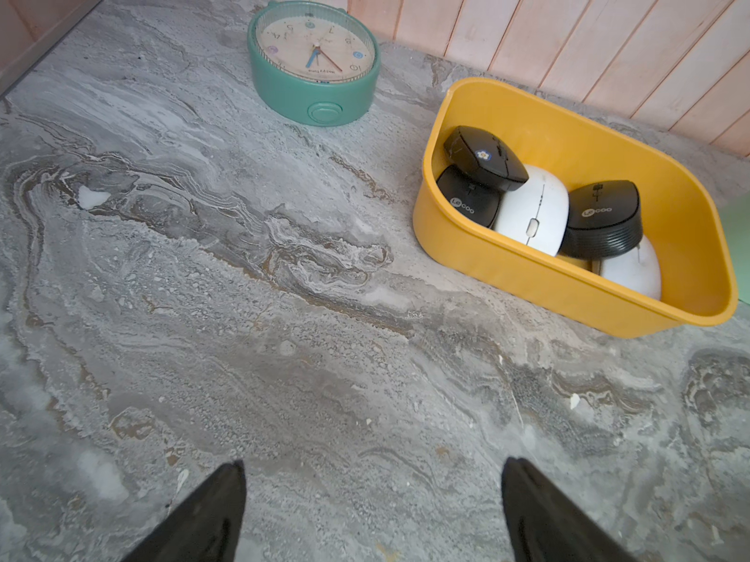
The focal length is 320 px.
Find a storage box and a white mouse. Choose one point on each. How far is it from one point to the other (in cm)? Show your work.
Storage box: at (553, 139), depth ≈ 29.6 cm
White mouse: at (531, 218), depth ≈ 26.3 cm
Difference in the image plane ≈ 8.5 cm
Depth difference = 29.6 − 26.3 = 3.3 cm
Distance = √(difference in the image plane² + depth difference²) = √(8.5² + 3.3²) = 9.1 cm
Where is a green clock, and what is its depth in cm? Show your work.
Position in the image: (313, 50)
Opposite edges: (251, 63), (379, 63)
Apparent span = 379 − 251 = 128 px
Real span ≈ 11.6 cm
Distance = focal length × real span ÷ apparent span = 320 × 11.6 ÷ 128 = 29.0 cm
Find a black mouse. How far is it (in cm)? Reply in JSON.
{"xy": [474, 200], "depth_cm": 25.6}
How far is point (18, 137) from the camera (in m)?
0.24
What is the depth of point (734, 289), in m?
0.22
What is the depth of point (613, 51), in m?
0.40
